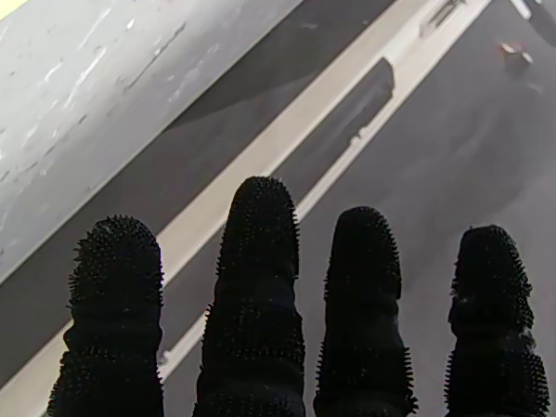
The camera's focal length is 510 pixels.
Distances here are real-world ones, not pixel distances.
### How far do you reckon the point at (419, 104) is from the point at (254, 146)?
23.3 centimetres.

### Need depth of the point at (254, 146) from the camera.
58.3 centimetres.

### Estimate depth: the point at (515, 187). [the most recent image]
66.4 centimetres.

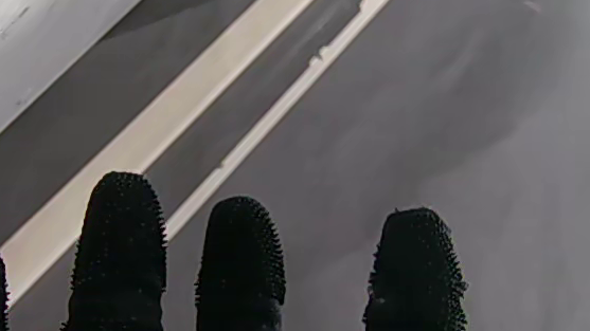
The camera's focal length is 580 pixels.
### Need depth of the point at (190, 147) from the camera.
54.4 centimetres.

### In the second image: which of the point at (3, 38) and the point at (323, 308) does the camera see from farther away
The point at (323, 308).

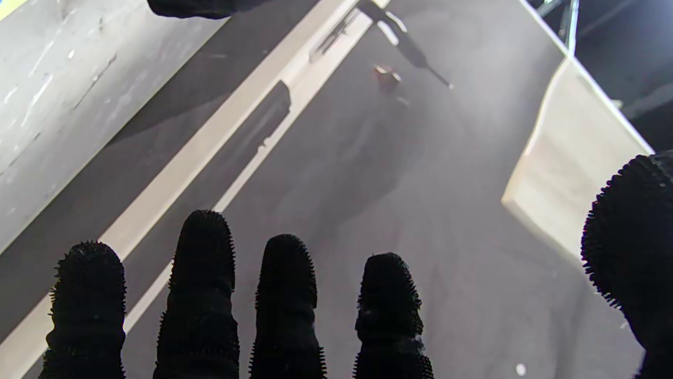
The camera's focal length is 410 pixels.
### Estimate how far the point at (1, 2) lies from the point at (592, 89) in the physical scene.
129.8 centimetres.

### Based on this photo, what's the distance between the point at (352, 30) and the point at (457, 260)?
46.5 centimetres.

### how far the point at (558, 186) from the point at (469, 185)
27.6 centimetres.

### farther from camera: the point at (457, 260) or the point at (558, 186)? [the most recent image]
The point at (558, 186).

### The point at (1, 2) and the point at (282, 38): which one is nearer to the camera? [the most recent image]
The point at (1, 2).

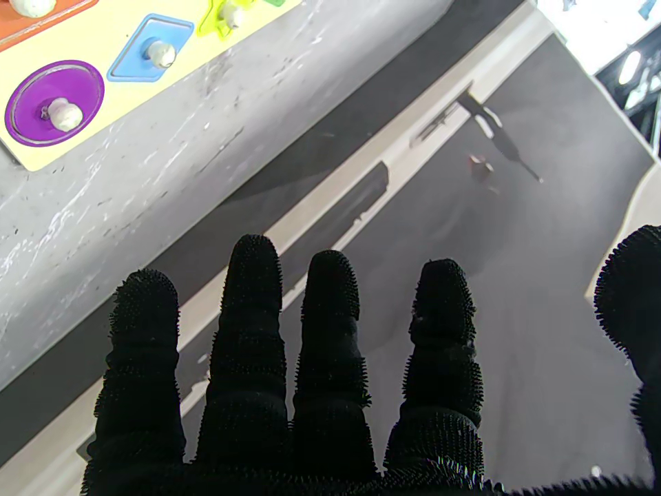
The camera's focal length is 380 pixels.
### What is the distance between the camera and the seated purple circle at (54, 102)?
17.2 centimetres.

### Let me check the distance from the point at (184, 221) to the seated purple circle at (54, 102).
30.4 centimetres.

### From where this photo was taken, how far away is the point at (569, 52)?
96.6 centimetres.

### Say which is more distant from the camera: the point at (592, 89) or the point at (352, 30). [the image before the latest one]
The point at (592, 89).

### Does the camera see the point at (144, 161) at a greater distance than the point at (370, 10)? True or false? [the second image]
False.

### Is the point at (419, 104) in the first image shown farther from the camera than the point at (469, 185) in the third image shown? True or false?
False.

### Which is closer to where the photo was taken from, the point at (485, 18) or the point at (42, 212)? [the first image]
The point at (42, 212).

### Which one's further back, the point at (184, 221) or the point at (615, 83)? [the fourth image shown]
The point at (615, 83).

